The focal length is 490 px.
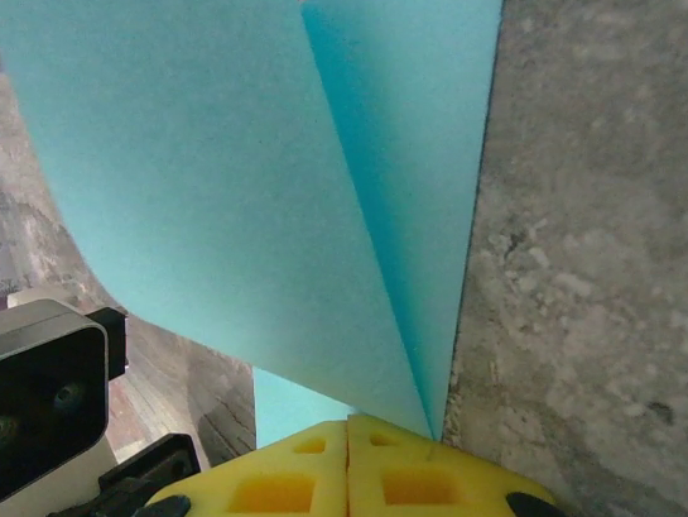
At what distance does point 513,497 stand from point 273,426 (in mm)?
69

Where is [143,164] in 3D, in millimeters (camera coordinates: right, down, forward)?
(-26, -12, 65)

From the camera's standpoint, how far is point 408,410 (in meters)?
0.078

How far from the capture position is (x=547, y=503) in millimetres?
61

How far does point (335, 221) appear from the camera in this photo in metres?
0.070

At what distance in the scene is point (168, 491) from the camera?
6.7cm

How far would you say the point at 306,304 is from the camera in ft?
0.237

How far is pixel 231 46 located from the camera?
0.061 metres

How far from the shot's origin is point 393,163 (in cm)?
6.5

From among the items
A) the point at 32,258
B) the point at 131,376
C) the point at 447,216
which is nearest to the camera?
the point at 447,216

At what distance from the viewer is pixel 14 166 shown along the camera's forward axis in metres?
0.373

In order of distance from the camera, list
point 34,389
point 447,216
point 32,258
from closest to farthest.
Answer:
point 447,216 < point 34,389 < point 32,258

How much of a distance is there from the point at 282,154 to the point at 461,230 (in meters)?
0.025

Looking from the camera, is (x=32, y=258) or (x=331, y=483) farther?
(x=32, y=258)

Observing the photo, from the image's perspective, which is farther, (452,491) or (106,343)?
(106,343)

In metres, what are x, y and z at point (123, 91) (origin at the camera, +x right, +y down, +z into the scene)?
(-0.028, -0.021, 0.061)

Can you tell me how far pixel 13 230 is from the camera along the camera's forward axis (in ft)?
1.775

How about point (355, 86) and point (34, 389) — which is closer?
point (355, 86)

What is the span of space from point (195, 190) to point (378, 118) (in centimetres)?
2.6

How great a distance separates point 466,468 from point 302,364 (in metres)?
0.028

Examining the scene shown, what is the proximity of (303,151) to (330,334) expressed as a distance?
2.7cm

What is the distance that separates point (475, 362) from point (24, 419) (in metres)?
0.118

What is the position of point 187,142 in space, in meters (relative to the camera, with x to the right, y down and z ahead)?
(-0.020, -0.015, 0.064)
